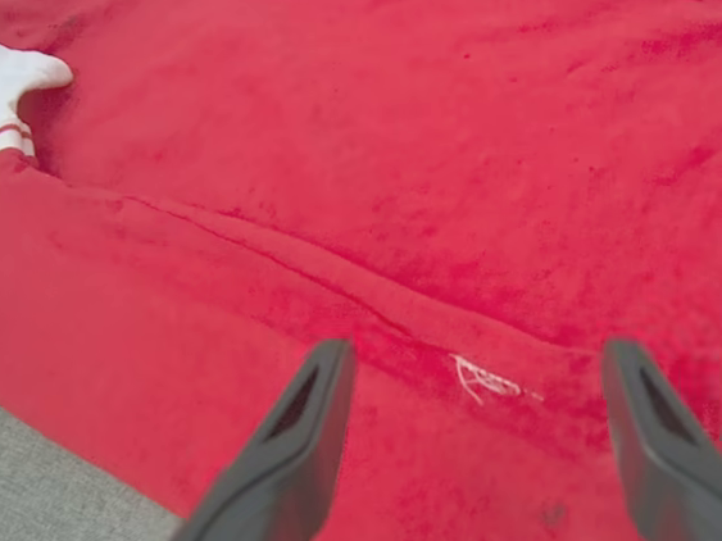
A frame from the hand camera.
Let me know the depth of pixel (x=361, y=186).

Looks like 21.5 centimeters.

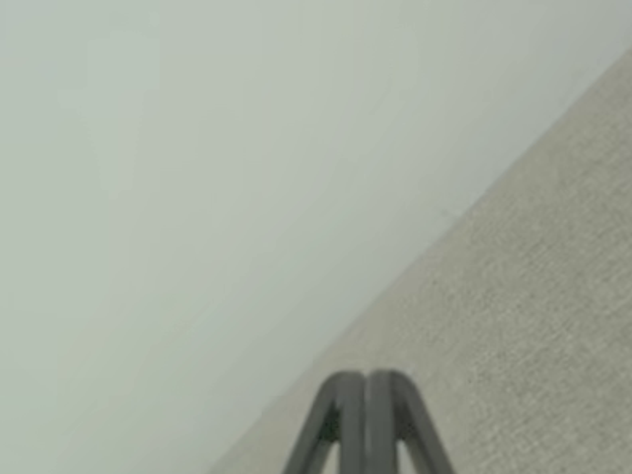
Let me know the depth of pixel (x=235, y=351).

Looks like 72.4 centimeters.

